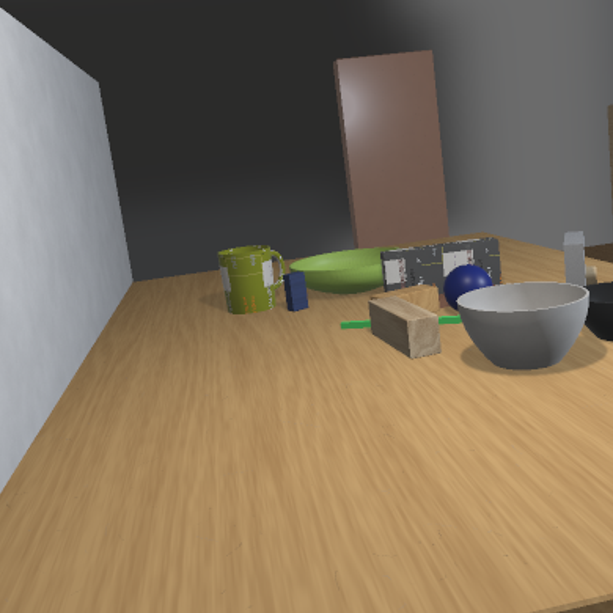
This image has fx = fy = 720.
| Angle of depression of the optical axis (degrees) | 12 |
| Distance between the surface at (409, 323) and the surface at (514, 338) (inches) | 5.5 |
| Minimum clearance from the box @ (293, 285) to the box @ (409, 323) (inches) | 8.7 |
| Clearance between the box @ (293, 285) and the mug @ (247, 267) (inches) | 1.6 |
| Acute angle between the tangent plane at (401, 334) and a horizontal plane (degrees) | 90 |
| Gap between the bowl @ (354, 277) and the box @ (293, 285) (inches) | 0.9 |
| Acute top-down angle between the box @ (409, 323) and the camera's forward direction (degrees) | 12 |
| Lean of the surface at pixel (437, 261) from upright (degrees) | 0 |
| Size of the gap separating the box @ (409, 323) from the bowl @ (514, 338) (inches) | 1.4 |
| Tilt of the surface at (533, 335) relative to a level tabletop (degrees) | 71 |
